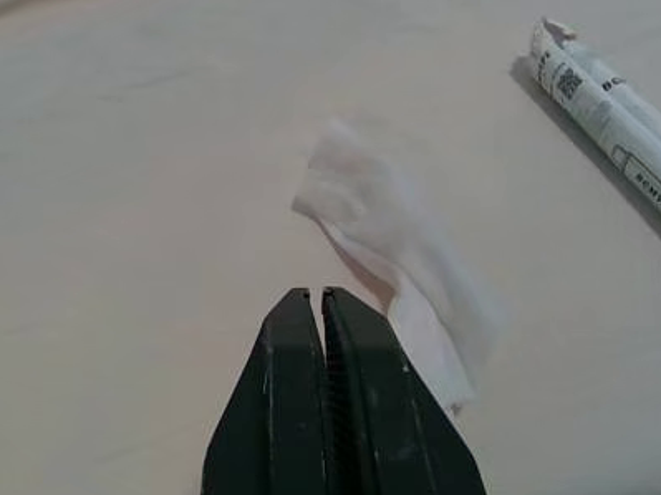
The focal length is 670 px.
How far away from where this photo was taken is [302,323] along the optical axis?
0.093 meters

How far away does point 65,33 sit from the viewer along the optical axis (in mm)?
280

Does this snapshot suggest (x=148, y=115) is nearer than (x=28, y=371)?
No

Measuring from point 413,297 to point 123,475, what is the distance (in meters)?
0.090

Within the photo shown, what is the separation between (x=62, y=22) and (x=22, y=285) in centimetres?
14.0

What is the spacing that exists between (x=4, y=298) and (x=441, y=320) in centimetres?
13.3

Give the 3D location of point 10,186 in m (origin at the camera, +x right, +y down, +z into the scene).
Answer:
(-0.114, -0.022, 0.229)

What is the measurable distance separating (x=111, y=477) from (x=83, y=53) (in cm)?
18.1

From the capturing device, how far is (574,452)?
17.5 centimetres

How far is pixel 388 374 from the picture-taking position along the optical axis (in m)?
0.080

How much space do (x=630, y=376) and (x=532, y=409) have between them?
2.8 cm

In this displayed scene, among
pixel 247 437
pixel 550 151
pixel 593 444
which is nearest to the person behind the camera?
pixel 247 437

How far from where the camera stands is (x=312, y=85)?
0.251 meters

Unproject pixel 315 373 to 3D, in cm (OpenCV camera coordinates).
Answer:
(-0.2, 1.5, 8.1)

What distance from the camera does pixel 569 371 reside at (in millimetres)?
185

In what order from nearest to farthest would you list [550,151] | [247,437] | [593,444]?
[247,437]
[593,444]
[550,151]

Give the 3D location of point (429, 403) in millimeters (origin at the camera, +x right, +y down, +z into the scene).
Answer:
(11, 18, 79)

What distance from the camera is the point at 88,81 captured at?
26.0 centimetres

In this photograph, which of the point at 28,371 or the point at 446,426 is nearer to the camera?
the point at 446,426

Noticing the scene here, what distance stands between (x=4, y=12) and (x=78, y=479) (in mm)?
223

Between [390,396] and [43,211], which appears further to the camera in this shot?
[43,211]

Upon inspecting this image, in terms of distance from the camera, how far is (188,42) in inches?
10.71

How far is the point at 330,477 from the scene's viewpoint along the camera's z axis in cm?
6.9
